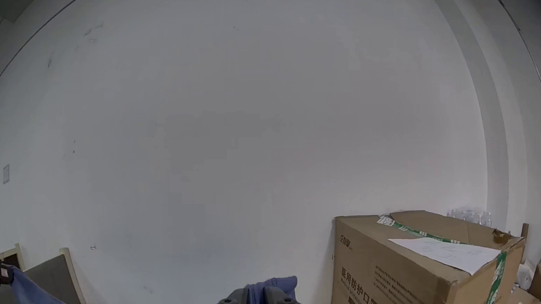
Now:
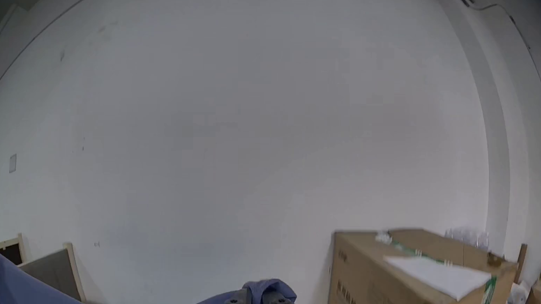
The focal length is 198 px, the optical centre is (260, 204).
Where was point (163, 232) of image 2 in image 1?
[158, 229]
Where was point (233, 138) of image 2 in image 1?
[225, 127]
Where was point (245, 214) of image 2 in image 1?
[241, 205]
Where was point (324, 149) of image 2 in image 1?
[318, 132]
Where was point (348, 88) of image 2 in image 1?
[340, 70]
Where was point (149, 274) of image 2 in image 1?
[148, 274]
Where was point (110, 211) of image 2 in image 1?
[104, 212]
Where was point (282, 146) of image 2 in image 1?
[275, 132]
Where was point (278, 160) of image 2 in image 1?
[272, 147]
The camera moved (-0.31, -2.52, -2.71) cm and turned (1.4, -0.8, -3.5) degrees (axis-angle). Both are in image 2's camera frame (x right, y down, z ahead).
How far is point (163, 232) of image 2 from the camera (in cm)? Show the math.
In image 1: (158, 229)
Lens distortion: too large to triangulate
Estimated depth ≈ 83.0 cm
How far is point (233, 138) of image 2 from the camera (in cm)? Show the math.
In image 1: (225, 127)
Lens distortion: small
With the camera's turn undone = (225, 127) rotated by (-1.4, 0.8, 3.5) degrees = (233, 131)
Shift in y = 131 - 138 = -7 px, too small to triangulate
Estimated depth ≈ 77.8 cm
